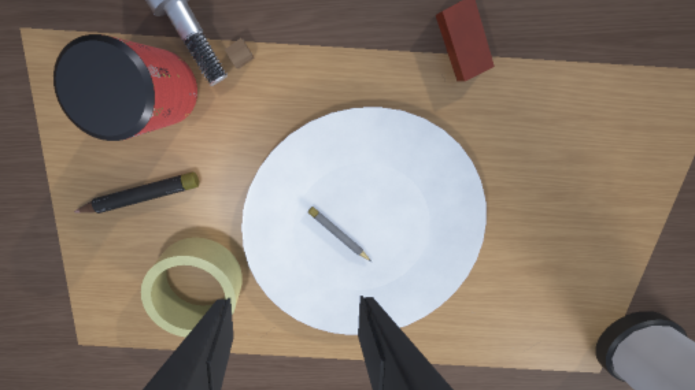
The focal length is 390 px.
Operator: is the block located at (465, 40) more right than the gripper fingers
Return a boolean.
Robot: true
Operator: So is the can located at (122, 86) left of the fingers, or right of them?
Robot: left
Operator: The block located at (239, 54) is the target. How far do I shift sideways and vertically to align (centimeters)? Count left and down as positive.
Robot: (4.8, -10.8)
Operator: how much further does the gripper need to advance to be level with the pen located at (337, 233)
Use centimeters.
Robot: 26.0
